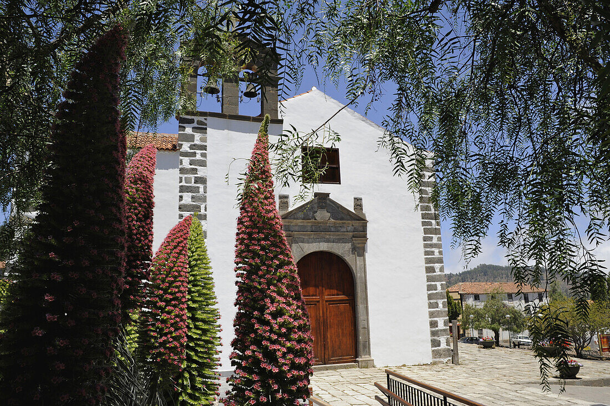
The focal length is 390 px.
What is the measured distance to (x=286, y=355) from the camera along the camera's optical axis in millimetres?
3789

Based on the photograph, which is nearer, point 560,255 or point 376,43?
point 560,255

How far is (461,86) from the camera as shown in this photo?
95.3 inches

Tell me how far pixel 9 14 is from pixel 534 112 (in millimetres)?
2750

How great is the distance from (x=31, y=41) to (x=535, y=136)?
2928 mm

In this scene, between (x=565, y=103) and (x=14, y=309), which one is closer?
(x=14, y=309)

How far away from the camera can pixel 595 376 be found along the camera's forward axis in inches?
422

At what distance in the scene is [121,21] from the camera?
2.15m

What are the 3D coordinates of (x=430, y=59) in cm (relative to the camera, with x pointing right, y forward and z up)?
(64, 203, 74)

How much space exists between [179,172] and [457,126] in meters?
7.22

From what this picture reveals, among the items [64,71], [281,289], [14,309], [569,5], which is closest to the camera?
[14,309]

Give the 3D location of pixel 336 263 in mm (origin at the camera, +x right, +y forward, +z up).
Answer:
(775, 9586, -1475)

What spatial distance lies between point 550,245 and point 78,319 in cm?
193

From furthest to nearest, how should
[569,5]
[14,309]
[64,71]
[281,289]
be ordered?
[281,289], [64,71], [569,5], [14,309]

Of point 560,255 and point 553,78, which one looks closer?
point 560,255

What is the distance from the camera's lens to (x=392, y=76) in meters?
2.15

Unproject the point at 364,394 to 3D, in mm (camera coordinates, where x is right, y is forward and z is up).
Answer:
(1004, 6707, -3256)

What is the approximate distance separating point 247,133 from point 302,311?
5.86 metres

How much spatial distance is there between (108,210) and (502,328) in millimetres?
35428

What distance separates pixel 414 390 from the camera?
537 centimetres

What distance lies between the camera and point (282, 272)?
158 inches

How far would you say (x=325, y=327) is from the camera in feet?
29.9

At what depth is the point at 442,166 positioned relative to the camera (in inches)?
90.1
